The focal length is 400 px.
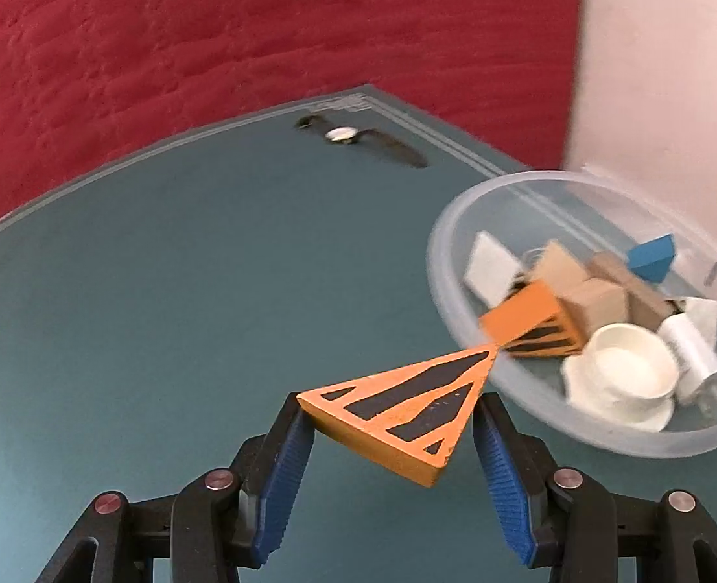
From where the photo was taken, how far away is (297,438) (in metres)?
0.098

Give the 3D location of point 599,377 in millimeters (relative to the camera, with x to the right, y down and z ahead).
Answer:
(107, 38, 153)

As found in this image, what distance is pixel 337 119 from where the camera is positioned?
452 mm

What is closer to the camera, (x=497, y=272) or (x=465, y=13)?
(x=497, y=272)

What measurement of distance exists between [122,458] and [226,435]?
0.061m

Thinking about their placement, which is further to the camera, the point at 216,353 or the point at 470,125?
the point at 470,125

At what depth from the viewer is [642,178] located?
0.663 meters

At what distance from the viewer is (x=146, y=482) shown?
155 mm

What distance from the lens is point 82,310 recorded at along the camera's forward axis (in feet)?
0.800

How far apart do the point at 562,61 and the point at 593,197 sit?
1.981 ft

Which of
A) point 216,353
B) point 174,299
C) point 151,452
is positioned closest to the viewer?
point 151,452

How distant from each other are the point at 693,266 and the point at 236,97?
1.824ft

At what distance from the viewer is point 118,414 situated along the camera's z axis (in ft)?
0.597

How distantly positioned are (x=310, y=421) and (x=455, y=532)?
82 millimetres

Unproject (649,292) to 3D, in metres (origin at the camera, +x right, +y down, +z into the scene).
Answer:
(0.161, 0.000, 0.180)

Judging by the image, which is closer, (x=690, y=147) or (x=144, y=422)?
(x=144, y=422)

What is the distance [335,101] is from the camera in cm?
50.6

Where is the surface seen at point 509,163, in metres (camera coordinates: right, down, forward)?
(0.142, -0.123, 0.348)

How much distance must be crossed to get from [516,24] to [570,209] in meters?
0.525

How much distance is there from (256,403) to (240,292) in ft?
0.269

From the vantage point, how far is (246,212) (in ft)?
1.022

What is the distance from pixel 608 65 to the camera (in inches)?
24.41

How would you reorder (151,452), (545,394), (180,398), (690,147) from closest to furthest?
(545,394)
(151,452)
(180,398)
(690,147)
